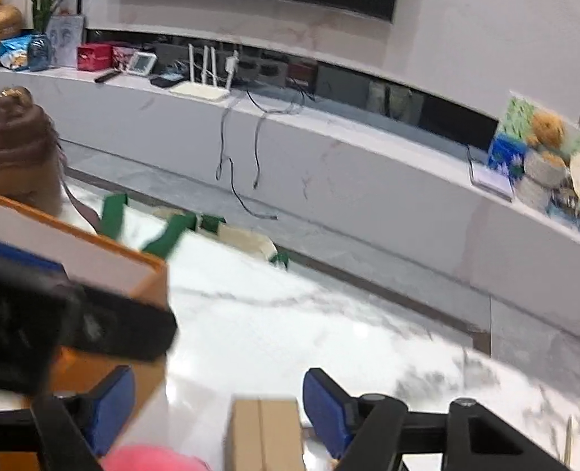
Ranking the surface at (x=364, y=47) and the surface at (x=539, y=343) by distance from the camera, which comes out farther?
surface at (x=364, y=47)

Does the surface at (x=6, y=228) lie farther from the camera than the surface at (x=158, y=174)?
no

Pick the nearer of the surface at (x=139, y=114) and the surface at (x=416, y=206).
surface at (x=416, y=206)

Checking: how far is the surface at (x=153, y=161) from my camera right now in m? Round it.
1.5

